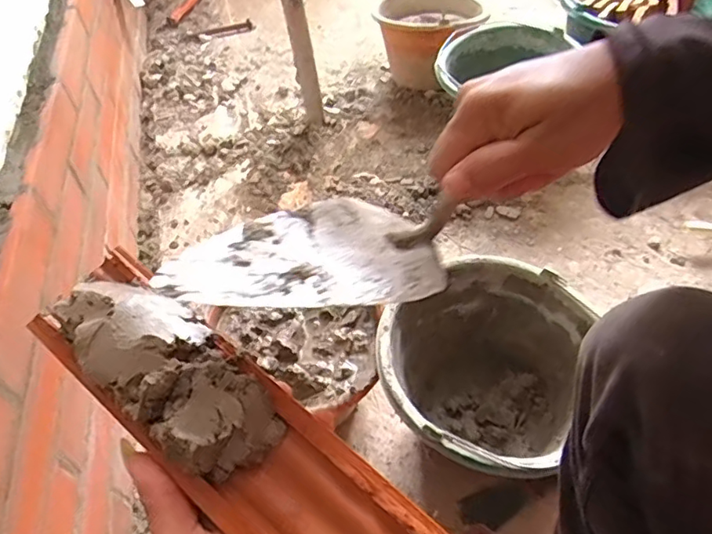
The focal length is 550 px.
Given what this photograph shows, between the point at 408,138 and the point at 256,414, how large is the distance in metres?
0.979

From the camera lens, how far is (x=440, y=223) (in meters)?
0.316

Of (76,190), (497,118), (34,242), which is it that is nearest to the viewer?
(497,118)

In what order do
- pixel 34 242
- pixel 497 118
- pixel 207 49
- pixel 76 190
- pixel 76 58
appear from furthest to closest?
pixel 207 49
pixel 76 58
pixel 76 190
pixel 34 242
pixel 497 118

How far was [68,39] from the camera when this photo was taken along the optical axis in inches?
33.22

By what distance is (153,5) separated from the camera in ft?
5.486

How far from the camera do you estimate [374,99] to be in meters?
1.253

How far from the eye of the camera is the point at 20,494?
18.58 inches

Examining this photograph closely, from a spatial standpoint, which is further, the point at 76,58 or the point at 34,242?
the point at 76,58

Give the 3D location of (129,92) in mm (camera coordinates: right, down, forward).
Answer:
(-528, -406, 1233)

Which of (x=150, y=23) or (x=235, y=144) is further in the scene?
(x=150, y=23)

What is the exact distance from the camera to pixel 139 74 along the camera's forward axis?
1351 millimetres

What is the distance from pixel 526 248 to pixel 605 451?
629mm

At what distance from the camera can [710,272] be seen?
0.896m

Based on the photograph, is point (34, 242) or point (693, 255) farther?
point (693, 255)

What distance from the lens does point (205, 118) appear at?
1.261 m

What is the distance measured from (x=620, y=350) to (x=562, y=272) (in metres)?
0.617

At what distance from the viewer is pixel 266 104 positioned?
1285 mm

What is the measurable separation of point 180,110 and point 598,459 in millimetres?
1193

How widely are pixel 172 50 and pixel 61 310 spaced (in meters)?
1.382

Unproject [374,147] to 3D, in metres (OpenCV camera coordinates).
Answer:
(0.039, -0.254, 1.149)

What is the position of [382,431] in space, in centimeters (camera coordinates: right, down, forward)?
(3.5, 22.3, 76.5)

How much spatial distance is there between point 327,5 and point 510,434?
1.397 meters
